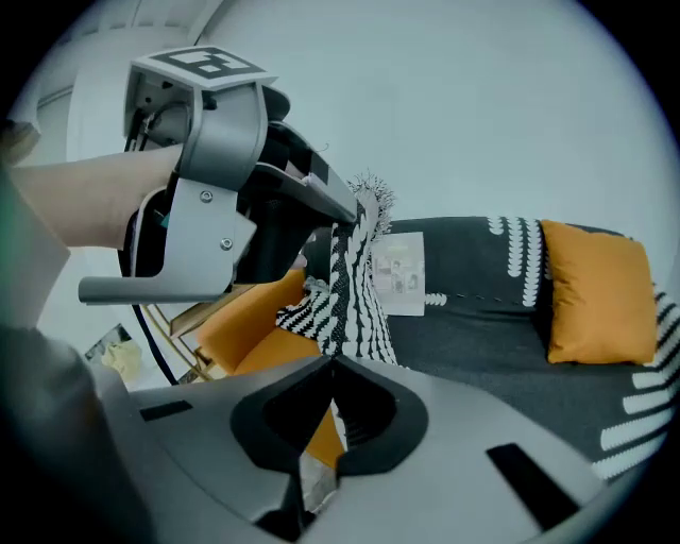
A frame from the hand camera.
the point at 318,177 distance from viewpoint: 0.106 m
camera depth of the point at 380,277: 0.540 m
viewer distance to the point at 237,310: 0.521 m
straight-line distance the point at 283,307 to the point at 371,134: 0.772 m
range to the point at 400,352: 0.389 m
